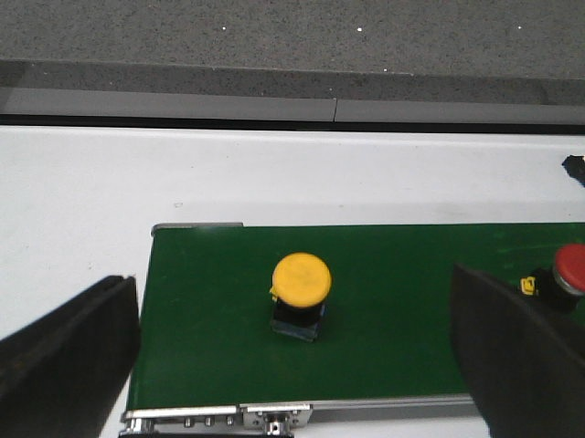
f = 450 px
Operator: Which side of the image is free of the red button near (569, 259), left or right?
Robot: left
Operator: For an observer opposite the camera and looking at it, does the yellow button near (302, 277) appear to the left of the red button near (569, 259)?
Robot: no
